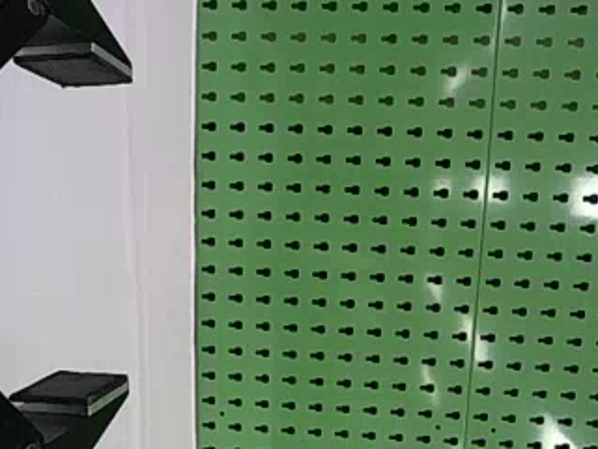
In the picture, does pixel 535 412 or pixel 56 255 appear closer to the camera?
pixel 56 255

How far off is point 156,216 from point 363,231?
34.8 centimetres

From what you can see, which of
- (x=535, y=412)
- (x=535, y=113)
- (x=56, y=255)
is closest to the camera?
(x=56, y=255)

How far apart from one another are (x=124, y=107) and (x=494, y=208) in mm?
581

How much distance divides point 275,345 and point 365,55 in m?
0.522

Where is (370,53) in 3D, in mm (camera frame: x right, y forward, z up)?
(119, 658, 282)

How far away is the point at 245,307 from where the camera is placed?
0.725 metres

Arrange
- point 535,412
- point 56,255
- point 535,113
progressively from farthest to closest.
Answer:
point 535,412 > point 535,113 > point 56,255

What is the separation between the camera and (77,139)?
1.467ft

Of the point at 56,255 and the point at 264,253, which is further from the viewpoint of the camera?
the point at 264,253

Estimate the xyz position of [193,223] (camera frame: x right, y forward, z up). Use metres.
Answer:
(-0.183, 0.715, 0.002)

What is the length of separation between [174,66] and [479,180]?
0.546m

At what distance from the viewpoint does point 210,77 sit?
27.24 inches

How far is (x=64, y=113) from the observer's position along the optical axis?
17.01 inches

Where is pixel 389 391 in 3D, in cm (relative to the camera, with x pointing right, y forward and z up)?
(16.3, 71.2, -30.0)

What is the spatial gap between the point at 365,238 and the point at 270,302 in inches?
7.99

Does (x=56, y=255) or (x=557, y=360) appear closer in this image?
(x=56, y=255)

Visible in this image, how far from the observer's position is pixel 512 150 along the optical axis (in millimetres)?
646

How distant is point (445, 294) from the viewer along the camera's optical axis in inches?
26.87

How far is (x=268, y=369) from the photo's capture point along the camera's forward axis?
733 millimetres

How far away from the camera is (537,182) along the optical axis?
0.646 meters

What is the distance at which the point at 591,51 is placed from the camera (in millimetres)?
616

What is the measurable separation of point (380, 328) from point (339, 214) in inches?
8.42
